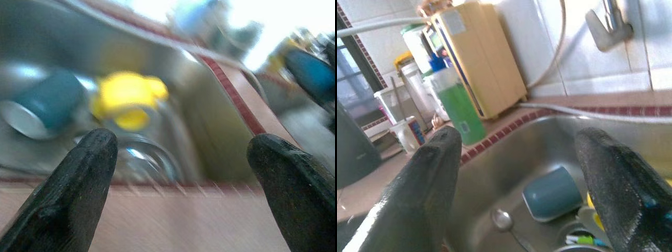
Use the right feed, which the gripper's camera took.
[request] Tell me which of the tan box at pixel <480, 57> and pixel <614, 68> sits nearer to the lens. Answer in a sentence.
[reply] Of the two, the tan box at pixel <480, 57> and pixel <614, 68>, the one nearest the camera is pixel <614, 68>.
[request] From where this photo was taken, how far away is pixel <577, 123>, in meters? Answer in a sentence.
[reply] The distance from the camera to pixel <577, 123> is 0.412 meters.
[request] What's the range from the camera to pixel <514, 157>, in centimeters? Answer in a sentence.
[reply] The distance from the camera to pixel <514, 157> is 48.4 centimeters.
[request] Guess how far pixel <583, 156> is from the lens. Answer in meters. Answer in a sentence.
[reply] Pixel <583, 156> sits 0.094 meters from the camera.
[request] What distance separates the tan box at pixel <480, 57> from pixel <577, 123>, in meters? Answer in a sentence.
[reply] The 3D distance between the tan box at pixel <480, 57> and pixel <577, 123> comes to 0.276 meters.
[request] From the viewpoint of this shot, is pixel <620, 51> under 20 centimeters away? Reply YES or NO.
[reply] NO.
